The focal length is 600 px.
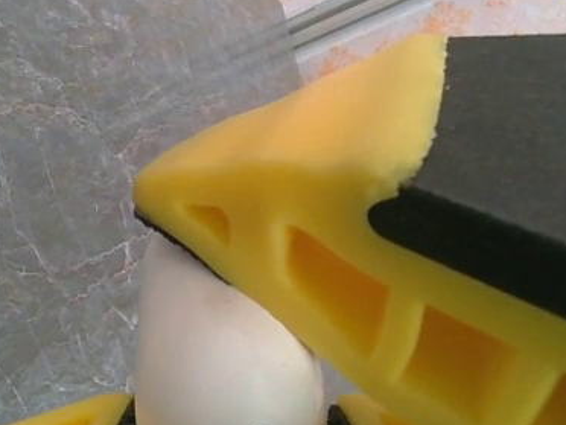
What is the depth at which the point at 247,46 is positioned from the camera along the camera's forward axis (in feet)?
1.654

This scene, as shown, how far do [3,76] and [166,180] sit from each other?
0.179 m

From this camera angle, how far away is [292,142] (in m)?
0.057

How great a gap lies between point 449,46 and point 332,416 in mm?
48

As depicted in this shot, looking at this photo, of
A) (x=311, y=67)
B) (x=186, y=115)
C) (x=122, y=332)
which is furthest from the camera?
(x=311, y=67)

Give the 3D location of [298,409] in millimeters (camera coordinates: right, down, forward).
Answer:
(2, 20, 63)

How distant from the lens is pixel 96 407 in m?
0.079

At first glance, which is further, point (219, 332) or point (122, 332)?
point (122, 332)

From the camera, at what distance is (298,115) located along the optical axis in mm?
63

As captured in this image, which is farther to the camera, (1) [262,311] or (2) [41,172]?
(2) [41,172]

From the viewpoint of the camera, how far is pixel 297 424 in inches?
2.45

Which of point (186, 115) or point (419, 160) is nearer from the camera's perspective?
point (419, 160)

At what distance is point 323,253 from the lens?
0.061 metres

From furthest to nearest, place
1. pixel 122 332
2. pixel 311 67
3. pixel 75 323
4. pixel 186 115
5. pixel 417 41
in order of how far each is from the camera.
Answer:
pixel 311 67, pixel 186 115, pixel 122 332, pixel 75 323, pixel 417 41

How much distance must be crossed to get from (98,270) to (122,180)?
2.02 inches

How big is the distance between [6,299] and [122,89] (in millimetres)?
139

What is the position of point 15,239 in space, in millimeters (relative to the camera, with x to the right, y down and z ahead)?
(-91, 9, 196)

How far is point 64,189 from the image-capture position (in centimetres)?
22.7

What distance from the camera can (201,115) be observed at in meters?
0.371

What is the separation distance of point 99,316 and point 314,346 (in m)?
0.180

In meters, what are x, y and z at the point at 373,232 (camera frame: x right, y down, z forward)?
(0.007, 0.002, 0.050)

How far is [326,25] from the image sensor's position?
0.694 m

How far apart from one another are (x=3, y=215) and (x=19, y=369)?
0.167 ft
